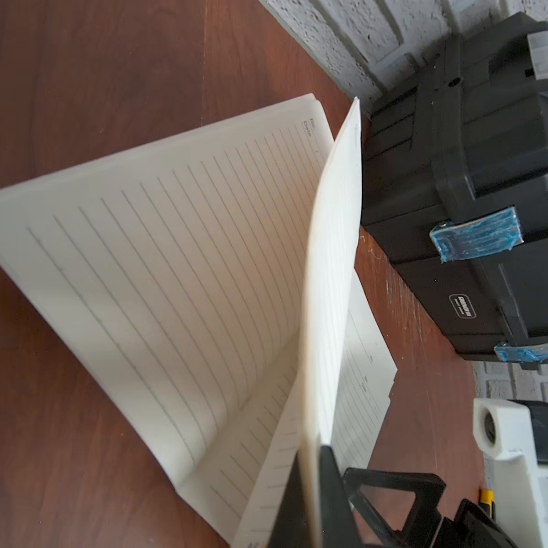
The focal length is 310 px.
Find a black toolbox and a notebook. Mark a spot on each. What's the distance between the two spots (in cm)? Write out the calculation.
Black toolbox: at (470, 147), depth ≈ 23.9 cm
Notebook: at (177, 250), depth ≈ 16.4 cm
Difference in the image plane ≈ 21.0 cm
Depth difference = 23.9 - 16.4 = 7.5 cm
Total distance = sqrt(difference in the image plane^2 + depth difference^2) = sqrt(21.0^2 + 7.5^2) = 22.3 cm
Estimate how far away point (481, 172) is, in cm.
23.7
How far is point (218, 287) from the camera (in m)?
0.179
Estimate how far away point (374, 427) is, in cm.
29.2
